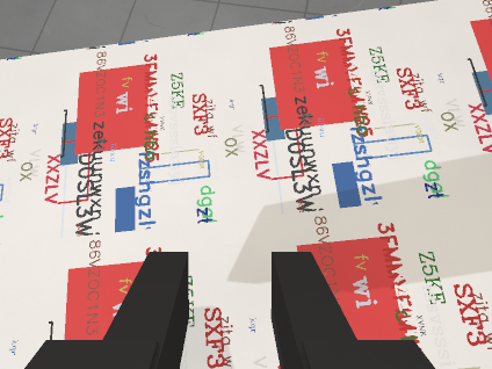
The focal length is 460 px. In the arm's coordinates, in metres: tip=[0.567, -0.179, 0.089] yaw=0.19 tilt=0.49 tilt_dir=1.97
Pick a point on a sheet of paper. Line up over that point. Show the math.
Sheet of paper: at (230, 180)
Where the gripper would land: (235, 287)
Gap right in the image: about -0.002 m
Gap up in the image: about 0.043 m
Image right, in the arm's axes = (cos(yaw), sin(yaw)) = (cos(0.19), sin(0.19)) = (0.982, 0.189)
Image up, in the arm's axes = (-sin(yaw), cos(yaw)) = (-0.189, 0.982)
Move = gap right * image right + gap up * image up = -0.002 * (0.982, 0.189) + 0.043 * (-0.189, 0.982) = (-0.010, 0.042) m
Target = tip + move = (0.567, -0.179) + (-0.010, 0.042) = (0.557, -0.137) m
Distance to move = sqrt((-0.010)^2 + 0.042^2) = 0.043 m
Lined up before moving (within 0.02 m)? 0.043 >= 0.02, so no
